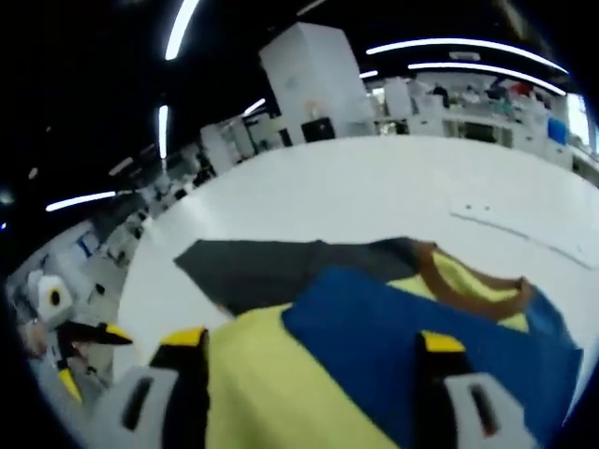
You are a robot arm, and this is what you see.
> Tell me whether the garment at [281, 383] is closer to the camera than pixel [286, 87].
Yes
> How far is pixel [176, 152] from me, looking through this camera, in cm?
393.9 cm
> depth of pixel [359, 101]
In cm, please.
202.5 cm
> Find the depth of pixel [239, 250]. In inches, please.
12.3 in
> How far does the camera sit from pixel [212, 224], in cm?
47.9 cm
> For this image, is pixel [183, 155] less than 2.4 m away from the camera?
No
